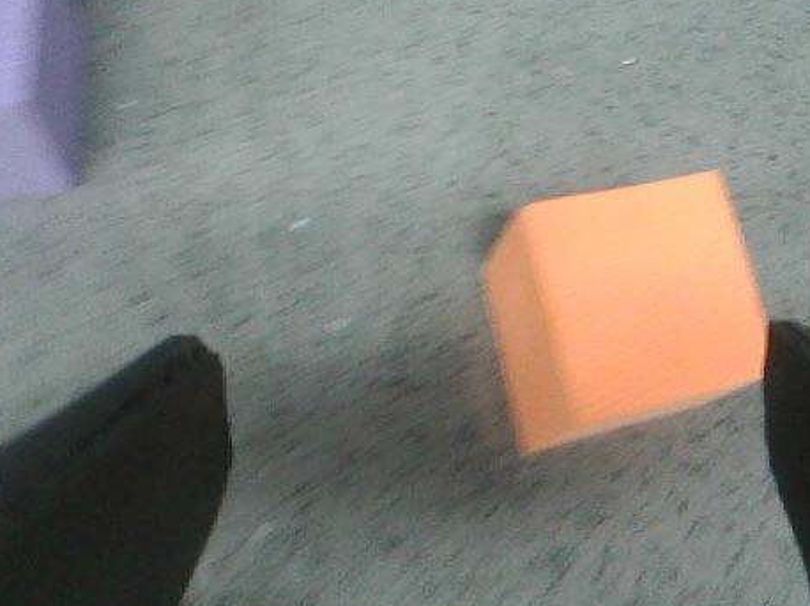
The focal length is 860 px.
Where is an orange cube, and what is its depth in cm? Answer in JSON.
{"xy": [628, 306], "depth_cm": 22.6}
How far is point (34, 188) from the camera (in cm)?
26.0
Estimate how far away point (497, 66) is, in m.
0.320
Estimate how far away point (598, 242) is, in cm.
23.1
